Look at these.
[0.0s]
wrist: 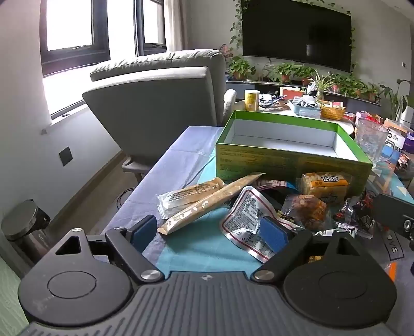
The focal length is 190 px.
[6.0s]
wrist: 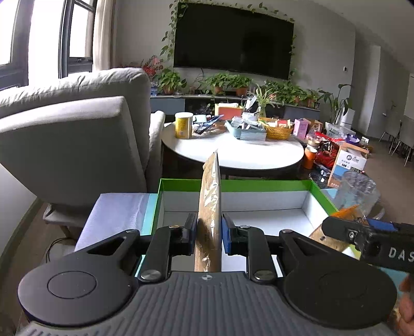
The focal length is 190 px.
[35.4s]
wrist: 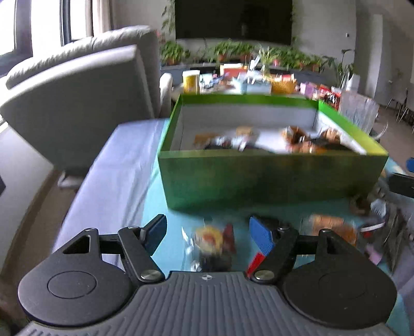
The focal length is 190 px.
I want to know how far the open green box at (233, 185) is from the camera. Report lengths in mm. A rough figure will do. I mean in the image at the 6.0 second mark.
about 308 millimeters

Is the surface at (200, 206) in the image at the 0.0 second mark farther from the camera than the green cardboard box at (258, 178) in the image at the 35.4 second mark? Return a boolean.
true

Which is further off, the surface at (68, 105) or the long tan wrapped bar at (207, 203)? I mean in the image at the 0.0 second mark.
the surface at (68, 105)

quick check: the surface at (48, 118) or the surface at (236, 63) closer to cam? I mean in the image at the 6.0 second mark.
the surface at (48, 118)

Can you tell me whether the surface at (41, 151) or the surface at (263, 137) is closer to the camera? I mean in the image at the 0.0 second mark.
the surface at (263, 137)

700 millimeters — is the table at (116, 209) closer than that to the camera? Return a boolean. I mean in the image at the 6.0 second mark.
true

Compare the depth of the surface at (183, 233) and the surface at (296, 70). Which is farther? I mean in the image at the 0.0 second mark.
the surface at (296, 70)

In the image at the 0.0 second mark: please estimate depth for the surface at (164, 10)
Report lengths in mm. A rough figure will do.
about 1697 millimeters

